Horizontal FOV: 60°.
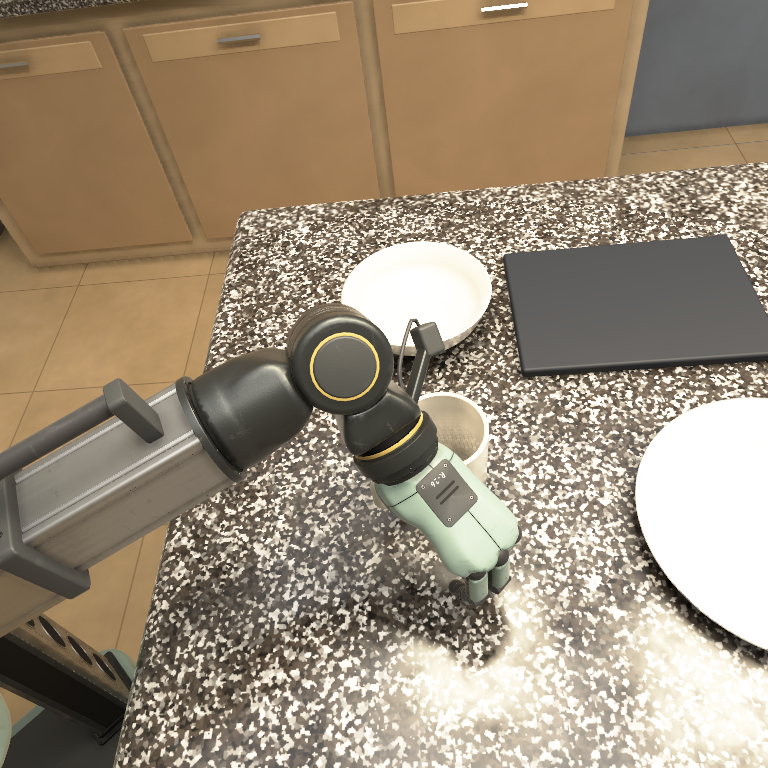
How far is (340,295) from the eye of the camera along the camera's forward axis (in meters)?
0.863

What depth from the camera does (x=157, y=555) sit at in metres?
1.729

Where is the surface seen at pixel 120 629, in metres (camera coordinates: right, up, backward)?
(-0.641, -0.597, -1.615)

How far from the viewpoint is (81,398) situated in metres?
2.105

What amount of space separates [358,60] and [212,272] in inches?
36.13

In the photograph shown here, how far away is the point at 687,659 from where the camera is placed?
0.544 meters

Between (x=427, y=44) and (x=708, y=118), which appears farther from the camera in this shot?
(x=708, y=118)

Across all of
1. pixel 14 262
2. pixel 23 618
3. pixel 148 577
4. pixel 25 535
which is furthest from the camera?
pixel 14 262

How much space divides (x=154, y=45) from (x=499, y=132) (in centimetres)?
104.4

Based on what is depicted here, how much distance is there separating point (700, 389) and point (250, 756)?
0.561m

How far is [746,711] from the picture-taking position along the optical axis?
0.516m

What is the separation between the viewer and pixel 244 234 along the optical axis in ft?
3.173

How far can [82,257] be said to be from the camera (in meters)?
2.509

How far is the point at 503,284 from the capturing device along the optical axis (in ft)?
2.762

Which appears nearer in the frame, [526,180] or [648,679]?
[648,679]

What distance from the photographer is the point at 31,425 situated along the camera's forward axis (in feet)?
6.750

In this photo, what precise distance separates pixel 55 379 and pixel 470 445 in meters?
1.903

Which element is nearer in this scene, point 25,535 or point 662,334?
point 25,535

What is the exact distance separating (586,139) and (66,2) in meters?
1.531

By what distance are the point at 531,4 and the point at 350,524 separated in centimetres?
167.6

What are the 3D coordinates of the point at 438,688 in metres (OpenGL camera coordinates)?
(0.045, -0.253, -0.552)

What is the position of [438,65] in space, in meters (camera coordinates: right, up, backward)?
(0.157, 0.920, -1.917)

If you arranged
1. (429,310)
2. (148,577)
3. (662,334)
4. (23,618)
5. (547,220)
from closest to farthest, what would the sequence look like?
(23,618), (662,334), (429,310), (547,220), (148,577)
